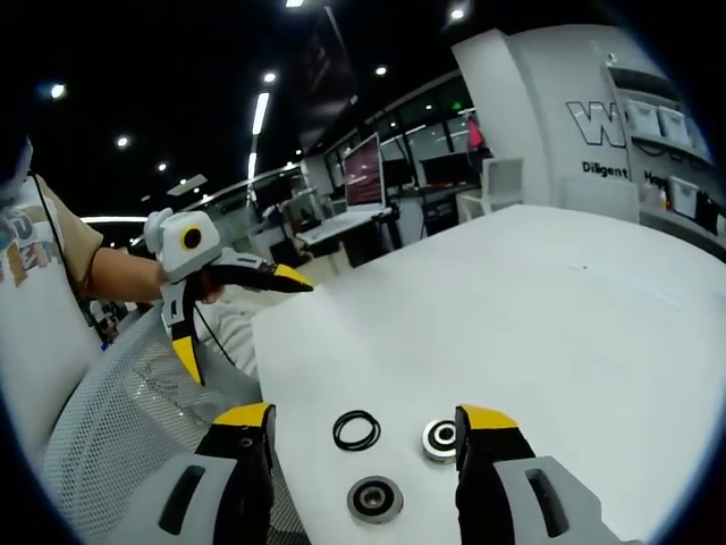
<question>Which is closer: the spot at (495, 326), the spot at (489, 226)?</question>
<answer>the spot at (495, 326)</answer>
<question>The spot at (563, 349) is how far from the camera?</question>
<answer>20.9 cm</answer>
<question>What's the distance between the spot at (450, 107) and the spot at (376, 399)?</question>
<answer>350.9 cm</answer>
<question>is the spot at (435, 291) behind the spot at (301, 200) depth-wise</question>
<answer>no</answer>
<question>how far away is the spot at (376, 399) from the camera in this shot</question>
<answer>24.3 cm</answer>
